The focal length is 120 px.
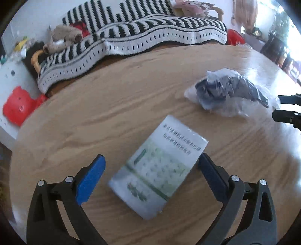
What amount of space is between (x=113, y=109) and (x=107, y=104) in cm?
1.7

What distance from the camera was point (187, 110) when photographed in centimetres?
15.4

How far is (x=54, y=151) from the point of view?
0.145 metres

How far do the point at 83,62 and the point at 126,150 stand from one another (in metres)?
0.734

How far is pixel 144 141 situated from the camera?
0.453 ft

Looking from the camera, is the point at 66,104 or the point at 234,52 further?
the point at 234,52

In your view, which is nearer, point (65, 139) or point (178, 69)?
point (65, 139)

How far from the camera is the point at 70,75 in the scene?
23.89 inches

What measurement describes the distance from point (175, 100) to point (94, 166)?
0.450 feet

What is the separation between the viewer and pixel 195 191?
9.7cm

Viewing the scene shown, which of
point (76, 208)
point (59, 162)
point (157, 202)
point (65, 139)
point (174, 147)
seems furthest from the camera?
point (65, 139)

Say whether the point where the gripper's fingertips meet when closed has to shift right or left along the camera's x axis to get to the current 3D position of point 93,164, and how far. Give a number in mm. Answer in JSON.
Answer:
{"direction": "left", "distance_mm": 52}

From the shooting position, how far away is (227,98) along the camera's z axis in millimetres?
128

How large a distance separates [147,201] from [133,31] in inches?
31.59

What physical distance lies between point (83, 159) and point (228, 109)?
0.213 m

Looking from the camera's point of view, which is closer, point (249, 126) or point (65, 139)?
point (249, 126)

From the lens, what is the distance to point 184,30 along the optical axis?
0.596 meters

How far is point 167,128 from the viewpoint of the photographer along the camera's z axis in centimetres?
12.3

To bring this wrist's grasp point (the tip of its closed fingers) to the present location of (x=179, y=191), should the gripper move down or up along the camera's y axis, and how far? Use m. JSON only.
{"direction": "down", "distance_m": 0.036}

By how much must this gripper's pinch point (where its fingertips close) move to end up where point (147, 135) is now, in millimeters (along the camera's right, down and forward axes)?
(-4, -19, 11)

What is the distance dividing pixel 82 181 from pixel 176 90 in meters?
0.174

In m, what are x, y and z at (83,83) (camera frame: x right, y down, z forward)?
(-0.170, -0.096, 0.244)

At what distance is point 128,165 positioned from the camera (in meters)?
0.110

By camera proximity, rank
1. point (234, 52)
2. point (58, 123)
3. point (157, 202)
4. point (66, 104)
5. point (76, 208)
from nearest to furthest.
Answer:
point (76, 208)
point (157, 202)
point (58, 123)
point (66, 104)
point (234, 52)

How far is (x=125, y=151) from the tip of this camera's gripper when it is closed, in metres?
0.031

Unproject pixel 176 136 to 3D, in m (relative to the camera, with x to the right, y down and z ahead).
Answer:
(0.026, 0.015, 0.116)

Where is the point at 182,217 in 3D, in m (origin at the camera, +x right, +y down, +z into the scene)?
(0.032, 0.095, 0.083)
